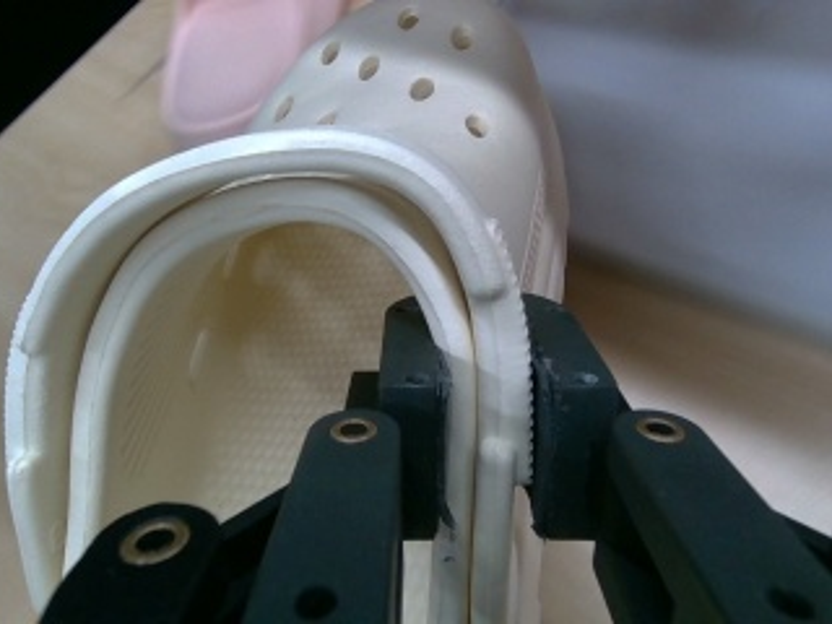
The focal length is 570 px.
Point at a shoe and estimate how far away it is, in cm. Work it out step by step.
Pixel: (209, 224)
Edges: (30, 296), (521, 312)
Size in the image = √((521 - 30)² + (312 - 296)²) = 491 px
Real size ≈ 7.7 cm
Distance from the camera = focal length · real size / size in the image = 570 · 7.7 / 491 = 8.9 cm
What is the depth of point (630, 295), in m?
0.204
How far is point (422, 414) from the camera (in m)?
0.080
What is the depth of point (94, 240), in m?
0.086
